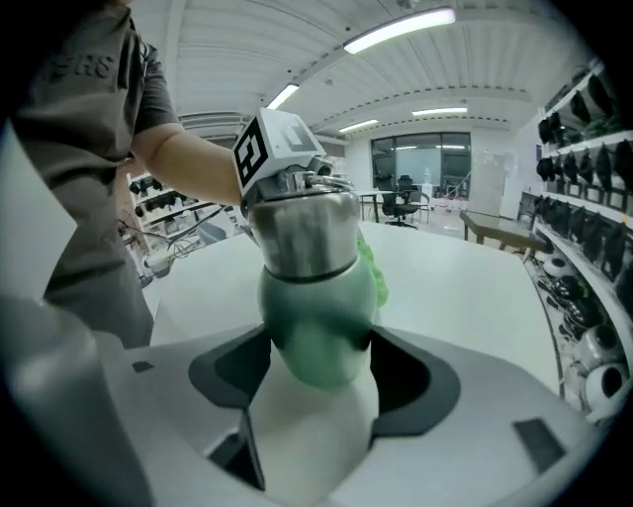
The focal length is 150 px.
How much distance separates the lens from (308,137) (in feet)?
0.487

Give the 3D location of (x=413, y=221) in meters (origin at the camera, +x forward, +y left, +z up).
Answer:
(3.152, -2.207, 0.775)

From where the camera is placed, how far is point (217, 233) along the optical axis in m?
0.997

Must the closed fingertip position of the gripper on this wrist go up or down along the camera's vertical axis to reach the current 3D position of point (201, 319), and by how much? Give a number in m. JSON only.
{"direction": "down", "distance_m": 0.044}

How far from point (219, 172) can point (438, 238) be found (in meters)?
0.472

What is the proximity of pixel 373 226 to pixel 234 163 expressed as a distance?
0.417m

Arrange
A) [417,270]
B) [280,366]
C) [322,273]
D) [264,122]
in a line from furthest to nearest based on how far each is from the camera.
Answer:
[417,270] > [280,366] > [264,122] > [322,273]

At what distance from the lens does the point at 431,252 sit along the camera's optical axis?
271 millimetres

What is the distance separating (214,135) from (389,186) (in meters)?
4.201

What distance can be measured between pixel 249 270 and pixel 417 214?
434.9 cm

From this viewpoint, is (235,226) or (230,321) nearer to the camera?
(230,321)

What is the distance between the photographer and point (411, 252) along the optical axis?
283mm

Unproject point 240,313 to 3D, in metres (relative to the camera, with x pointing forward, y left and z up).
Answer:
(0.187, 0.112, -0.083)

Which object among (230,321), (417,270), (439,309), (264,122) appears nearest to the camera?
(264,122)

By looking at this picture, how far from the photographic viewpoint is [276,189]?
13.4 cm

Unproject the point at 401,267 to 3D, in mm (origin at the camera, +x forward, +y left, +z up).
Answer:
(239, -139, -24)

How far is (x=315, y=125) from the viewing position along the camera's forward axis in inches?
157.43

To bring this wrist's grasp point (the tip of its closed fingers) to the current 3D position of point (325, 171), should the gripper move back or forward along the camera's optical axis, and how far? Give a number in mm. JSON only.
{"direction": "forward", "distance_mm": 53}

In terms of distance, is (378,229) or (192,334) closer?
(192,334)

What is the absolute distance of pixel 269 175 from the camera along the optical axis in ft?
0.428

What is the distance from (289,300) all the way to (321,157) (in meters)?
0.161

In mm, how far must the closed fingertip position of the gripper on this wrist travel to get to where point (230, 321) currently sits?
138

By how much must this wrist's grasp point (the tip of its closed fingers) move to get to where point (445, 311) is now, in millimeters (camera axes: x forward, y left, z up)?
(36, -158, -16)

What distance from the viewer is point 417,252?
27.9cm

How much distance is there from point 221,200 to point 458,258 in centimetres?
42.6

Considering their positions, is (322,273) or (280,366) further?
(280,366)

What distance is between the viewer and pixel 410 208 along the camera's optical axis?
7.575 ft
